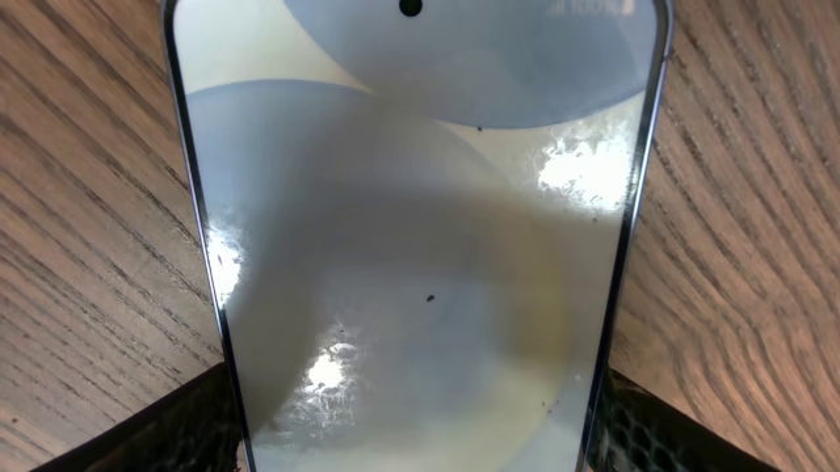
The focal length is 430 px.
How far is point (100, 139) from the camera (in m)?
0.08
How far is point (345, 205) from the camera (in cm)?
7.4
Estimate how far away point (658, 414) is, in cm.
7.1
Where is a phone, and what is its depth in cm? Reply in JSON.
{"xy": [418, 131], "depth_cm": 7.0}
